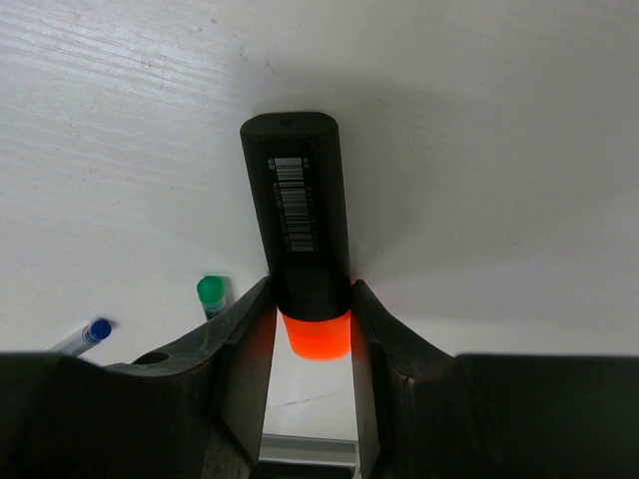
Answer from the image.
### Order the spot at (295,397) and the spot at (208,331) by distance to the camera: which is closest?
The spot at (208,331)

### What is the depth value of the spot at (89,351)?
Roughly 19.0 centimeters

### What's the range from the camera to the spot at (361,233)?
Roughly 13.0 centimeters

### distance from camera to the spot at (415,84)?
Roughly 9.2 centimeters

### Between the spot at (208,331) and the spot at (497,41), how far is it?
Roughly 9.3 centimeters

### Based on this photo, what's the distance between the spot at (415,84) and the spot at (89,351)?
Roughly 19.2 centimeters

